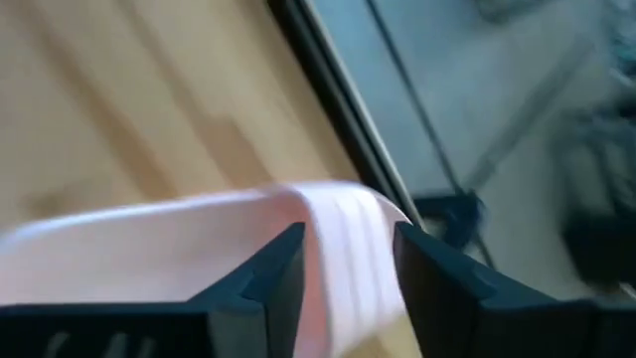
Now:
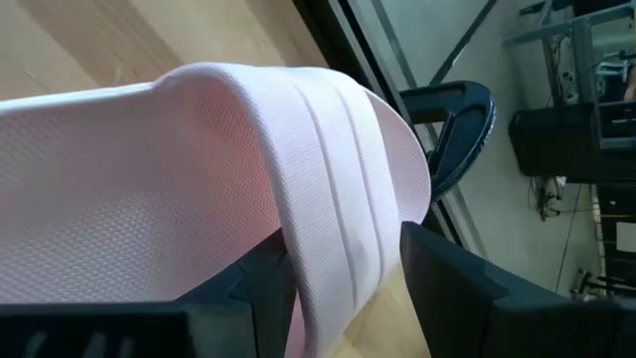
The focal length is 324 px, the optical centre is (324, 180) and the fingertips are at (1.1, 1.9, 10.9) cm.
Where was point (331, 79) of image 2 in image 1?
[352, 189]
